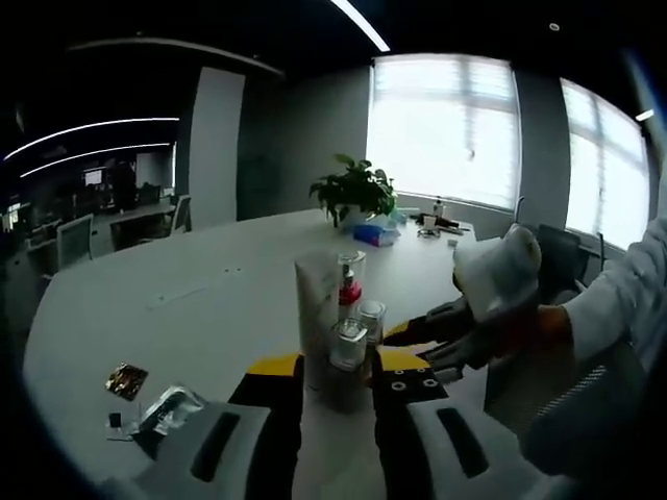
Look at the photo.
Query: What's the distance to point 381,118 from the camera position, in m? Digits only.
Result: 2.27
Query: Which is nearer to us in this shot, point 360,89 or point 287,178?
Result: point 360,89
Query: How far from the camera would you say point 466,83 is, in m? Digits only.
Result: 1.61
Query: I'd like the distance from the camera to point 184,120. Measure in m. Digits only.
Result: 2.09
